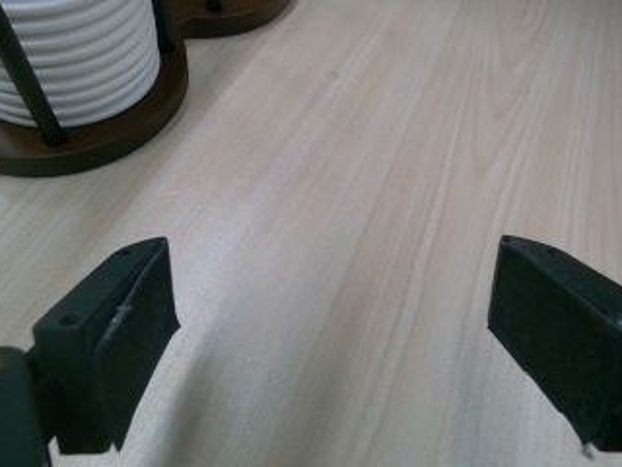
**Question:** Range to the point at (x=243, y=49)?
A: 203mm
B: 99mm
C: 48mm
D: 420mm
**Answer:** A

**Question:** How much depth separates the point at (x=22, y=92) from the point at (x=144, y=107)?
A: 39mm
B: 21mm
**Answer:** A

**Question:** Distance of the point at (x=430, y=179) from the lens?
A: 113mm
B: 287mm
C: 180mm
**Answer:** C

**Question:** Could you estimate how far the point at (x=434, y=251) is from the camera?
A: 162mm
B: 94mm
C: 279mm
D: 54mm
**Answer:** A

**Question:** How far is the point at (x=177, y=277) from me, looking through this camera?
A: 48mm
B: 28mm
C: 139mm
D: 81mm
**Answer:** C

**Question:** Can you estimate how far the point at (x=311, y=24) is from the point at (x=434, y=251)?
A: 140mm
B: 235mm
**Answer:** A

